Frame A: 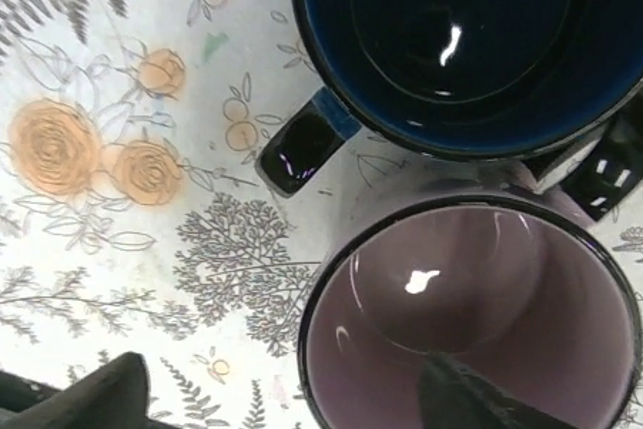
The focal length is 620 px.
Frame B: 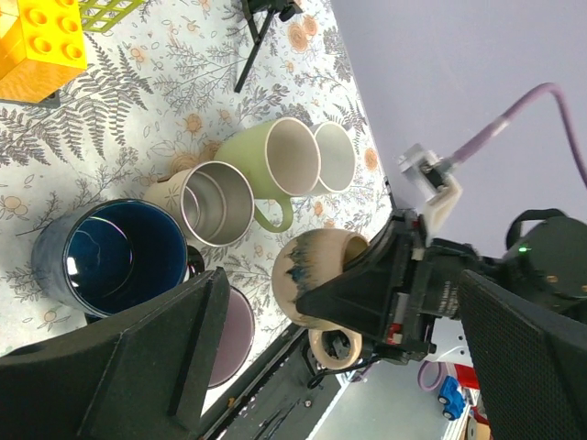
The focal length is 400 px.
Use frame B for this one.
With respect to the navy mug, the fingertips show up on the right side of the frame.
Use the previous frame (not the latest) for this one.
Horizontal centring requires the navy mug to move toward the left.
